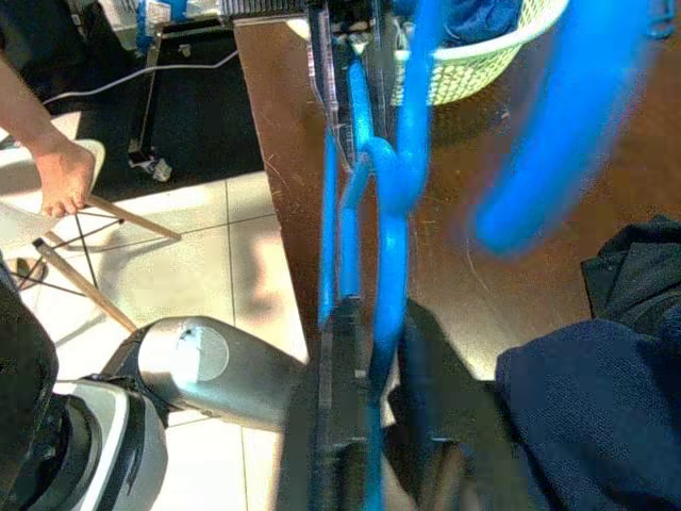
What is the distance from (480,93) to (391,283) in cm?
41.0

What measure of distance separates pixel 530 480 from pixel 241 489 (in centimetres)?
88.1

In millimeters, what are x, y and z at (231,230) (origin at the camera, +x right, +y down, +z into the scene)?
(-299, -60, 1281)

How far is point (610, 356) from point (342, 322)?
0.183 metres

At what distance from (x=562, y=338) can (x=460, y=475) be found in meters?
0.195

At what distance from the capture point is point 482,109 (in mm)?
425

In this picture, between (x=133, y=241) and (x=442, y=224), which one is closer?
(x=442, y=224)

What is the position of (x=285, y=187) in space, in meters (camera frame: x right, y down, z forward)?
(-0.045, -0.060, 0.414)

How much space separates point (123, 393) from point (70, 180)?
2.395 feet

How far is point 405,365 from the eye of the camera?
0.078 meters

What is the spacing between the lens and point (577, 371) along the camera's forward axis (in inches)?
8.43

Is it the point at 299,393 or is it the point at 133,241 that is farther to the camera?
the point at 133,241

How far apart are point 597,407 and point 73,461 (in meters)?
0.312

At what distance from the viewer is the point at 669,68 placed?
0.444m

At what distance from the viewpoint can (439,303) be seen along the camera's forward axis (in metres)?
0.330

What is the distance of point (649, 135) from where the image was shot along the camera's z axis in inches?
16.20

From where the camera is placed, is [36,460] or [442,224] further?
[442,224]

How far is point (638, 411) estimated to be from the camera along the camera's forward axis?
0.193 m

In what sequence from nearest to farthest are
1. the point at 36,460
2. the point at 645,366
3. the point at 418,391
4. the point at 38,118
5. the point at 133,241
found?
1. the point at 418,391
2. the point at 645,366
3. the point at 36,460
4. the point at 38,118
5. the point at 133,241

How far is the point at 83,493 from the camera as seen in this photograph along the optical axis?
285mm

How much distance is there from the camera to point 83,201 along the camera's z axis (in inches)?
36.12

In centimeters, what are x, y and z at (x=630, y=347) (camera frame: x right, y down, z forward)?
(14.1, 4.6, 20.3)

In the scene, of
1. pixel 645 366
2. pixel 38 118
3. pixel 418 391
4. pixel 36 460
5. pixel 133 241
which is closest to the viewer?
pixel 418 391
